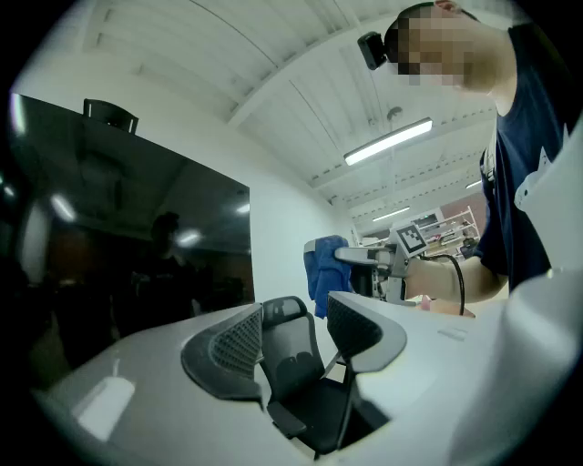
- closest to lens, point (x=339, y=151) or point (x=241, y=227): point (x=241, y=227)
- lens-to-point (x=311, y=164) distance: 206 cm
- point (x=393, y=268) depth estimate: 21 cm
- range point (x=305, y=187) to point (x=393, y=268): 215 cm
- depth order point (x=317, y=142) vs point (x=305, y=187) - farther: point (x=305, y=187)
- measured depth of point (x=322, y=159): 198 cm
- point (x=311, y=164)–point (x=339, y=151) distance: 47 cm
